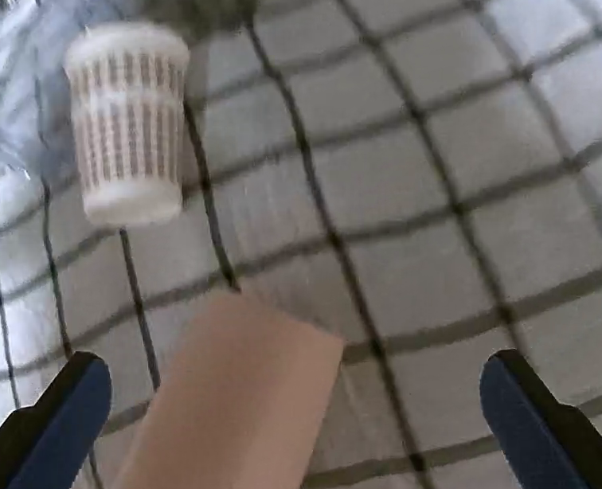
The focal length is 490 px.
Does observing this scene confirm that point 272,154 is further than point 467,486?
Yes

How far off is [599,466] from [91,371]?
103mm

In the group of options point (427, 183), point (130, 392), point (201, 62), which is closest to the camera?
point (427, 183)

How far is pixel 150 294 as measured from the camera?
0.838ft

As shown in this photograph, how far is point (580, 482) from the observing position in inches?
2.54

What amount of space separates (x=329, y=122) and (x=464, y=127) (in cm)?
6.8

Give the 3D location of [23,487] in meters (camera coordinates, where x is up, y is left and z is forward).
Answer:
(-0.043, 0.047, 0.067)

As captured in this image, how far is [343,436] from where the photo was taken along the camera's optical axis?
0.20 metres

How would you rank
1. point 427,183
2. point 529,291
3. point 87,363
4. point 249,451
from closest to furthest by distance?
1. point 87,363
2. point 249,451
3. point 529,291
4. point 427,183

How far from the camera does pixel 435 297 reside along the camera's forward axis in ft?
0.68

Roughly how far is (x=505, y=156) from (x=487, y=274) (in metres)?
0.06

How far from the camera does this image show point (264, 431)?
6.50 inches

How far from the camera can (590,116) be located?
0.20 m

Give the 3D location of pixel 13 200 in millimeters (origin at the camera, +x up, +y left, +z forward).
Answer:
(30, 212, 315)

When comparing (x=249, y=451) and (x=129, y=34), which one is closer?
(x=249, y=451)

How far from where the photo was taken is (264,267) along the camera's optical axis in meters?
0.24

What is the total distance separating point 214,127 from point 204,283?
0.09 meters

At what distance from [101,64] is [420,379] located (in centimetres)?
21.3

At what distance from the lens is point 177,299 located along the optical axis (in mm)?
249

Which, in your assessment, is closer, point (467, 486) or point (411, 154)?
point (467, 486)

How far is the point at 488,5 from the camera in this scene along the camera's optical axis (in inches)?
8.94

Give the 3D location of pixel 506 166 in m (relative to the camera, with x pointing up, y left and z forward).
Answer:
(0.034, -0.094, 0.207)

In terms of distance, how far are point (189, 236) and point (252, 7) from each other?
14.6cm
